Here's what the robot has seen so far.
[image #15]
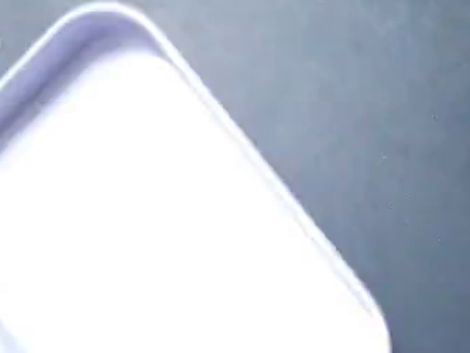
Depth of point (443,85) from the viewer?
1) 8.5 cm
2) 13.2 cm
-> 2
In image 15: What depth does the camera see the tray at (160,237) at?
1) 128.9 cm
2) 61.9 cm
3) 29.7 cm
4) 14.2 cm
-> 4
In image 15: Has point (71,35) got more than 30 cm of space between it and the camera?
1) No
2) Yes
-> 1
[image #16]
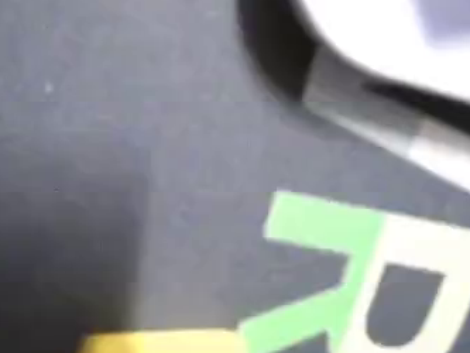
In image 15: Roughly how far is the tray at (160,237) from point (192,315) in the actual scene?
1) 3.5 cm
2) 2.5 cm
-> 2
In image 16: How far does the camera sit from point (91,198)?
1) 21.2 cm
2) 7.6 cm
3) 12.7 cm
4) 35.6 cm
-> 2
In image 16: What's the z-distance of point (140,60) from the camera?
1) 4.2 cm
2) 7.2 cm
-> 2
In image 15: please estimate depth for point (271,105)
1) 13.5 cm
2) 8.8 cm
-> 1
